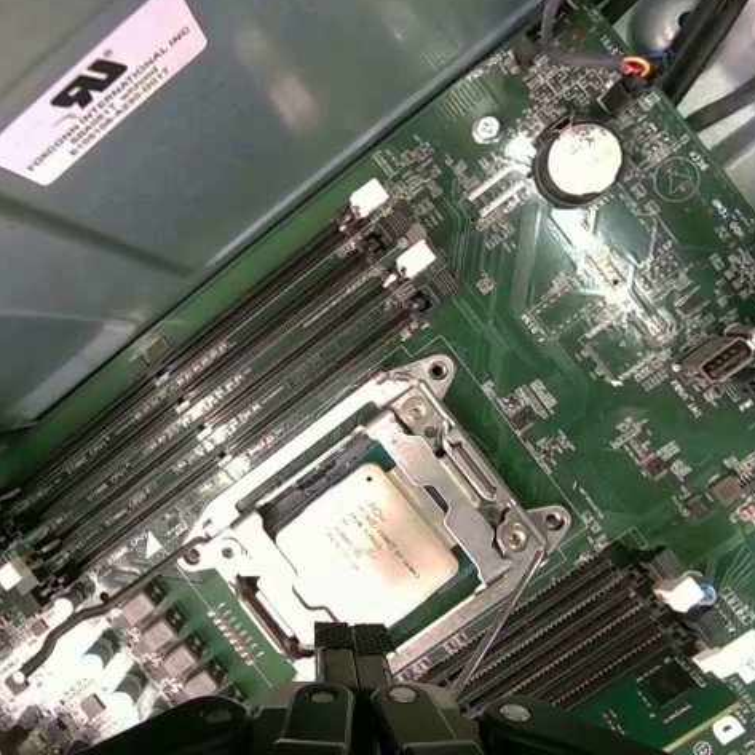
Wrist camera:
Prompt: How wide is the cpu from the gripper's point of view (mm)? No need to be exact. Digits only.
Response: 42

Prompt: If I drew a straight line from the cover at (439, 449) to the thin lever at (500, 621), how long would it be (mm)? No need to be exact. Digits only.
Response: 50

